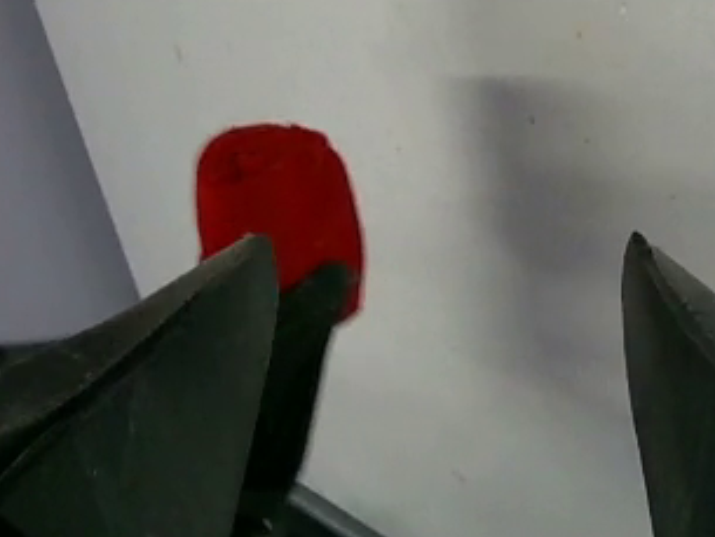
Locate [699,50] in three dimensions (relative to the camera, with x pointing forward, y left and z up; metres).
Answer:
(0.252, -0.099, 0.063)

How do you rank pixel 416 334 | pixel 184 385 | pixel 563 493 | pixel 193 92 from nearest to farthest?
pixel 184 385 → pixel 563 493 → pixel 416 334 → pixel 193 92

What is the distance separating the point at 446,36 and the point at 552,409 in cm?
16.3

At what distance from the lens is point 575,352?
36.1 centimetres

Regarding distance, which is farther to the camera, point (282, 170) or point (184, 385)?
point (282, 170)

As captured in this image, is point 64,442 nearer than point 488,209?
Yes

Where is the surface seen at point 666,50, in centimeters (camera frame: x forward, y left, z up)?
(26.2, -9.2, 6.5)

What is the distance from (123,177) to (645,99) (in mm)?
503

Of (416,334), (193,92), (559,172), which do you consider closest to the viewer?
(559,172)

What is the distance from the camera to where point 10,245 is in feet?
2.50

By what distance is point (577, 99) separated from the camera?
11.81 inches

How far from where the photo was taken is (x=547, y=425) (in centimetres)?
40.1

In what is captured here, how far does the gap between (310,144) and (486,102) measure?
0.08m

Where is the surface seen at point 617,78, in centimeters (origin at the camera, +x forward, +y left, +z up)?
(28.2, -8.3, 6.0)

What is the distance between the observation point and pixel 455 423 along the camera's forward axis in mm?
462

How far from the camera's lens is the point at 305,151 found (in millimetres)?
296

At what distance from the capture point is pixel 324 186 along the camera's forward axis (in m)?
0.30

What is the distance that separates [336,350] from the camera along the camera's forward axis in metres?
0.54

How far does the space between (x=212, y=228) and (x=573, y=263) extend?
13.2 centimetres

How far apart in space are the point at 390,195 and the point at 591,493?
155 millimetres

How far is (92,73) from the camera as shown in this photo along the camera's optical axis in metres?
0.67

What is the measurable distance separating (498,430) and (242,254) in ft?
1.03

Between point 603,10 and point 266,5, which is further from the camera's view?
point 266,5
